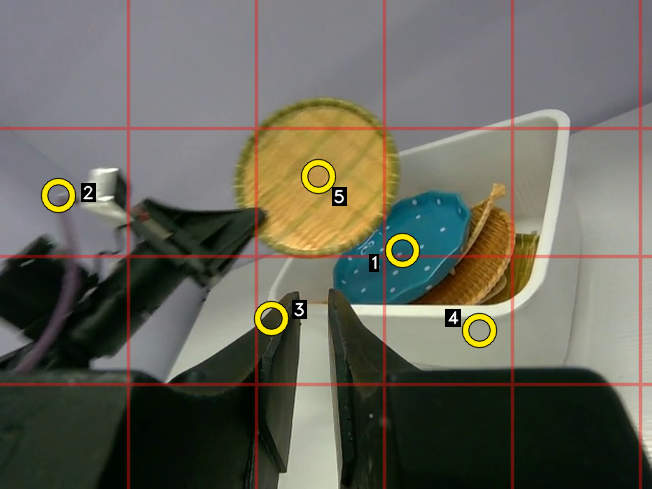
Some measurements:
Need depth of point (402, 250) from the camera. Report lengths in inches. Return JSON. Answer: {"result_in": 20}
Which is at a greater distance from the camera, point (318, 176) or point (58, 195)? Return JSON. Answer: {"result": "point (58, 195)"}
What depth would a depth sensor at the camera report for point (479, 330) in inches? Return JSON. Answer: {"result_in": 14}
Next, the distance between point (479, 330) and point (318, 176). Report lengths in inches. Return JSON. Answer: {"result_in": 9}
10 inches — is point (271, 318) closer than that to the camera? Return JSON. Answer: {"result": true}
